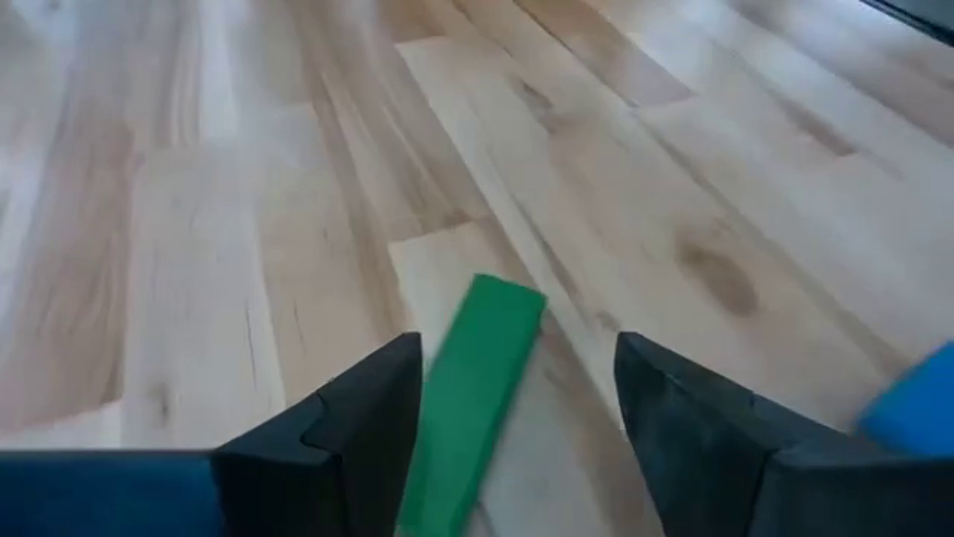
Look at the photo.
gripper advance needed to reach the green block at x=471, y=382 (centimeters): 2
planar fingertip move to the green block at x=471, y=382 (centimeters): 1 left, then 2 down
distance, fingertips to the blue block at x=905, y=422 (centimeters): 10
